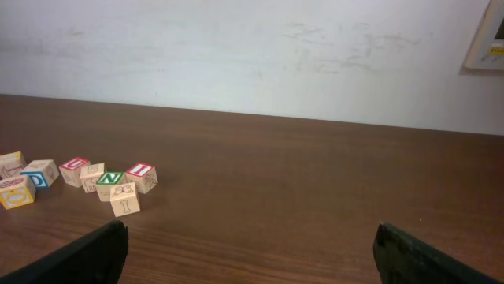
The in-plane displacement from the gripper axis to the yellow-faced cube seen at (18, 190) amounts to 0.307m left and 0.127m down.
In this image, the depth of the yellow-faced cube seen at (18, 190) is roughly 0.335m.
